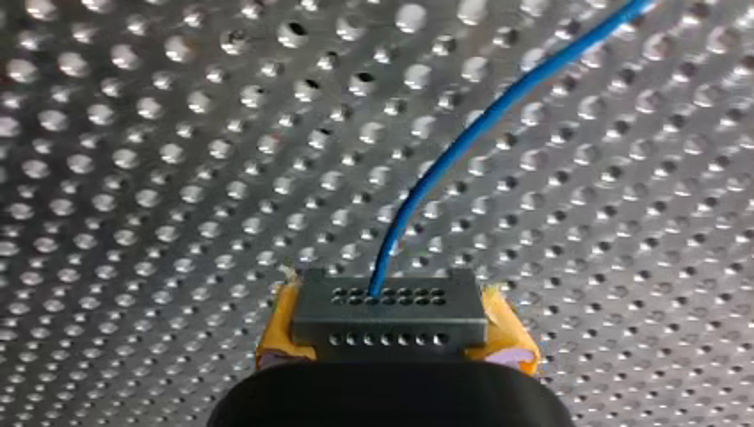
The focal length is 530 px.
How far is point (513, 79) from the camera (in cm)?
18.7
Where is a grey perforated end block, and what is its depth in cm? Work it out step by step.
Position in the image: (422, 322)
Edge pixels: (294, 314), (484, 314)
Apparent span = 484 − 294 = 190 px
True span ≈ 3.9 cm
Depth = focal length × true span / apparent span = 530 × 3.9 / 190 = 10.9 cm
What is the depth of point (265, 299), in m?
0.267
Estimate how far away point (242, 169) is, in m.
0.216
